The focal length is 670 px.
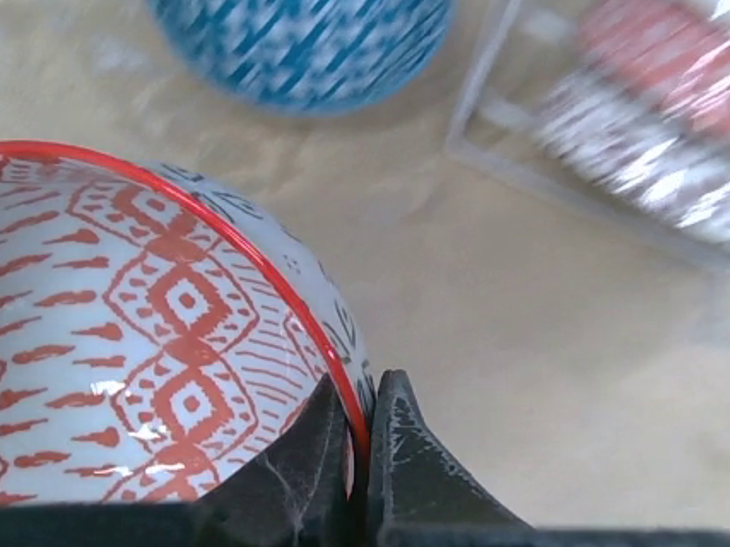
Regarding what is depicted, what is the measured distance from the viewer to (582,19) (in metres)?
0.230

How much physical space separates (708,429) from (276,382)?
0.782 ft

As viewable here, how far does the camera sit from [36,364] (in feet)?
0.562

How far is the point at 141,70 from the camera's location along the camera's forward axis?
0.295 meters

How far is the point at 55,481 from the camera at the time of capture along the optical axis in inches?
6.73

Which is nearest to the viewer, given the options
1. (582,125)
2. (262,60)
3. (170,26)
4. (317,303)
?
(317,303)

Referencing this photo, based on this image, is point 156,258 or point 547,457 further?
point 547,457

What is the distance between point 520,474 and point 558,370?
50 mm

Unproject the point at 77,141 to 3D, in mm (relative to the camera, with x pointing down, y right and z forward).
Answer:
(-56, -120, 285)

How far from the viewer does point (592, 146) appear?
0.728ft

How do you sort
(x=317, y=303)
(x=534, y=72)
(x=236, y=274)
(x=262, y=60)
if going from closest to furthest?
(x=317, y=303) < (x=236, y=274) < (x=262, y=60) < (x=534, y=72)

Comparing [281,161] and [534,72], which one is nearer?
[281,161]

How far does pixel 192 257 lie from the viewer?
0.161 m

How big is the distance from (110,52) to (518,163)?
190 millimetres

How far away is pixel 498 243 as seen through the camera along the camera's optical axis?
1.003 feet

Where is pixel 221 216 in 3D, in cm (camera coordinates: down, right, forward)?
(-1.0, -2.5, 11.9)

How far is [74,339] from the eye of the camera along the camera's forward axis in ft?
0.563

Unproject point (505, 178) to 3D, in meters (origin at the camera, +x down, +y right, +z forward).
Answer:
(-0.045, 0.066, 0.311)

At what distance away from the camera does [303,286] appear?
0.119 m

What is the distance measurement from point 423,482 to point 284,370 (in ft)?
0.263

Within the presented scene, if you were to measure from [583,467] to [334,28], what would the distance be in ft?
0.742

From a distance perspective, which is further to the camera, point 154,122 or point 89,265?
point 154,122

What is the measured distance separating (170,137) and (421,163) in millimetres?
111
